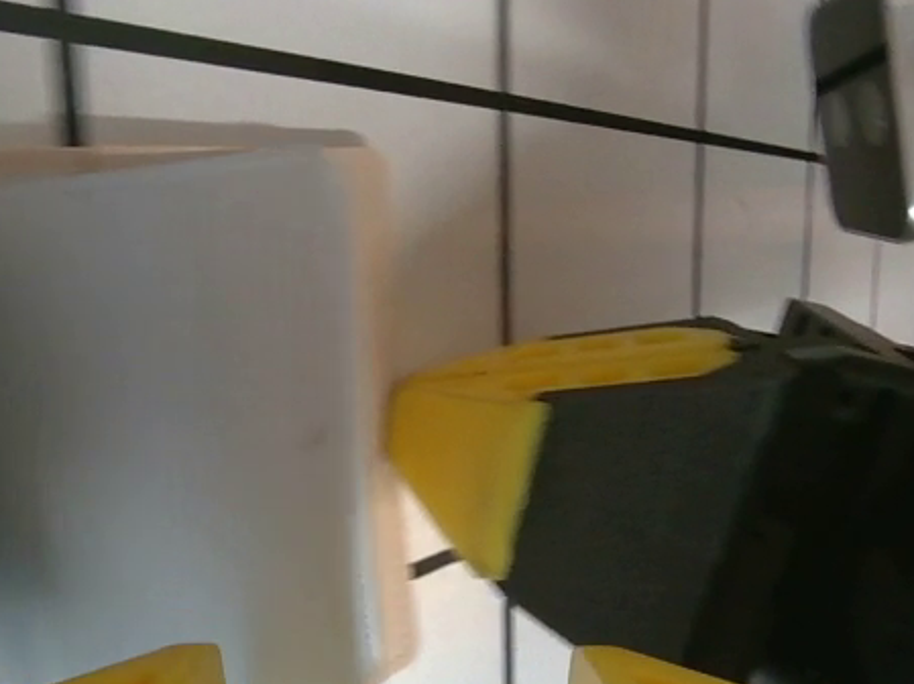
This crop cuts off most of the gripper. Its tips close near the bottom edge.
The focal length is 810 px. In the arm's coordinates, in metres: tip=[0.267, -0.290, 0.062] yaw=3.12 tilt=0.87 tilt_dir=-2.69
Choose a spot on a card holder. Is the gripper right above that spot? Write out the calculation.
Card holder: at (145, 426)
Spot straight below the gripper: (189, 591)
Error right in the picture ≈ -0.007 m
Error up in the picture ≈ 0.026 m
Picture right, in the arm's axes = (cos(yaw), sin(yaw)) = (cos(3.12), sin(3.12)) = (-1.000, 0.022)
Picture up, in the arm's axes = (-sin(yaw), cos(yaw)) = (-0.022, -1.000)
Move = error right * picture right + error up * picture up = -0.007 * (-1.000, 0.022) + 0.026 * (-0.022, -1.000) = (0.006, -0.026) m
Target = tip + move = (0.267, -0.290) + (0.006, -0.026) = (0.273, -0.316) m
Length of the move = sqrt(0.006^2 + (-0.026)^2) = 0.027 m
Lined up (within 0.02 m)? 0.027 >= 0.02, so no
